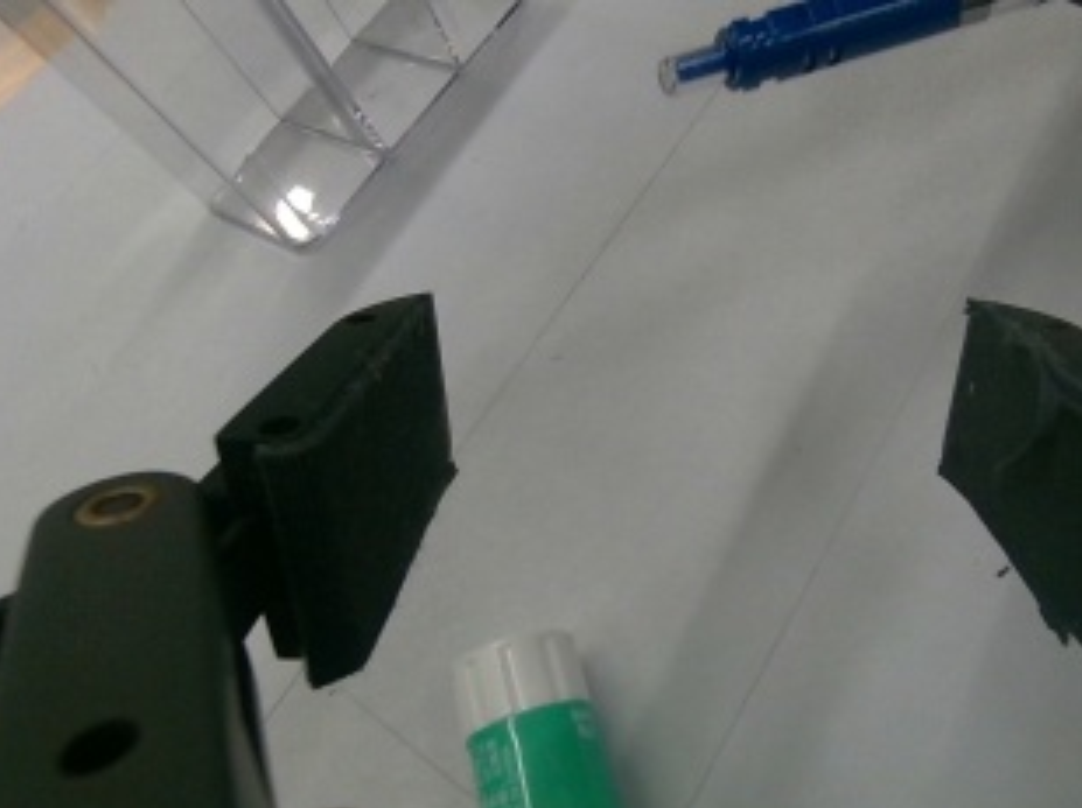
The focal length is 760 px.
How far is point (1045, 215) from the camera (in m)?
0.186
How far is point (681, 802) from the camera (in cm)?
14.7
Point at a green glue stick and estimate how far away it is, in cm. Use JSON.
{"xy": [541, 771], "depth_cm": 13.3}
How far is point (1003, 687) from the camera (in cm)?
14.3
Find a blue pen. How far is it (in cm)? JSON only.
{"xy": [768, 40], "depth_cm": 12.6}
